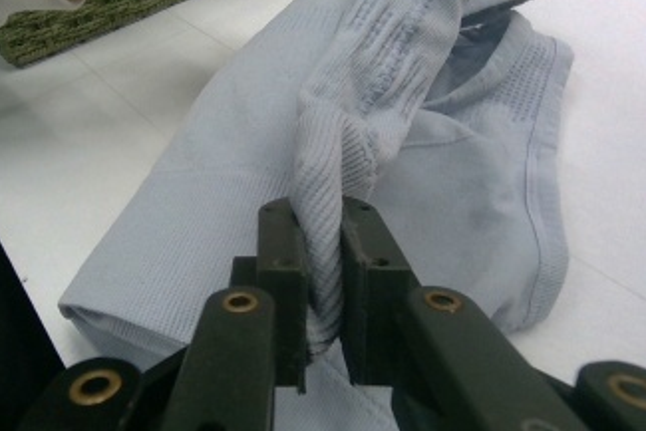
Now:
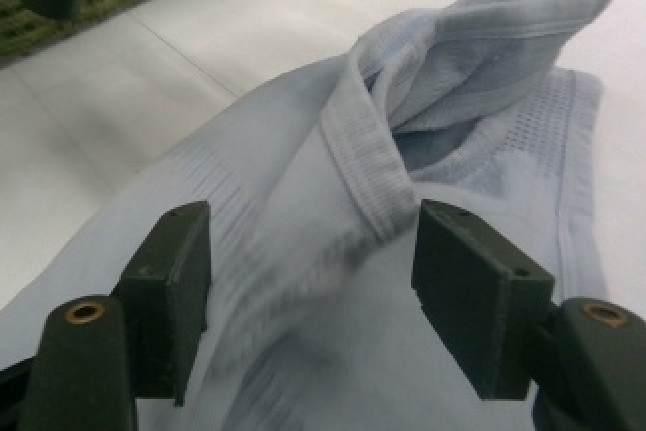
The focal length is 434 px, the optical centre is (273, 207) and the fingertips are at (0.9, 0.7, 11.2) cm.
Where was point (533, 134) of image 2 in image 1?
[520, 83]
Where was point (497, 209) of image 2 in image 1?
[482, 142]
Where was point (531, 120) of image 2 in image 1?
[521, 71]
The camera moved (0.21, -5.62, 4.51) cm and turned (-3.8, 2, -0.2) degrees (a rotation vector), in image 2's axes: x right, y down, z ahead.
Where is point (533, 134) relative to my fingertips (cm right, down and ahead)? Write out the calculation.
Same point in image 1: (520, 83)
Lens distortion: small
Without the rotation = (520, 83) rotated by (3.8, -2, 0.2) degrees = (506, 55)
Disparity in y = 55 - 134 = -79 px
Pixels from centre = 55 - 207 = -152 px
Depth = (focal length · move down - pixels from centre · move ahead) / disparity = (434 · (-5.62) - (-152) · 4.51) / (-79) = (-2439.08 - (-685.52)) / (-79) = -1753.56 / (-79) = 22.2 cm
Right of the camera ≈ 13.5 cm
Down from the camera ≈ -3.8 cm
Offset = (right, down, depth) - fingertips = (13.5, -3.8, 22.2) - (0.9, 0.7, 11.2) = (12.6, -4.5, 11.0) cm
If I closed now, would that point be between the fingertips? no
